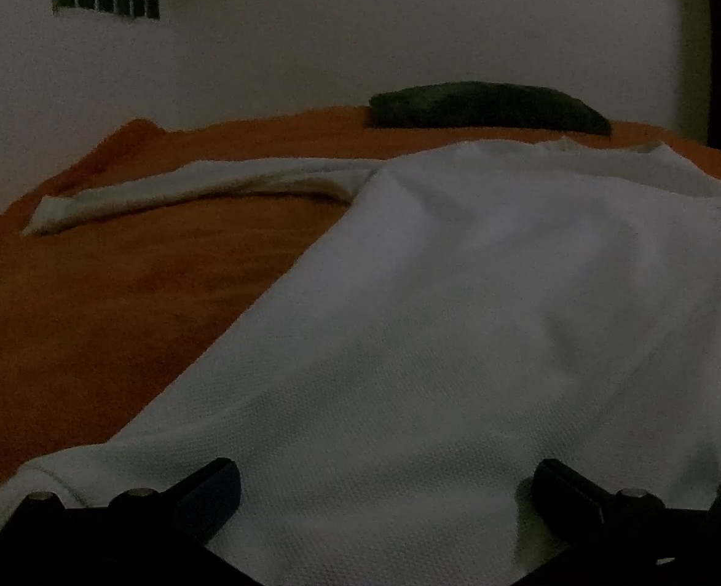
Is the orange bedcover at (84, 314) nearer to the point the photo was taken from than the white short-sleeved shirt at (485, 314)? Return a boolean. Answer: false
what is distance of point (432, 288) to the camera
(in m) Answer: 0.207 metres
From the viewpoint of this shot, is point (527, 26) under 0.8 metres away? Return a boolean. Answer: false
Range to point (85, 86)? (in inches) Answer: 34.4 inches
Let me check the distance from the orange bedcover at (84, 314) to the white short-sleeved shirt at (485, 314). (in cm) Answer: 21.6 centimetres
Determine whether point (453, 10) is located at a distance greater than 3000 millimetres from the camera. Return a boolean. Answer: false
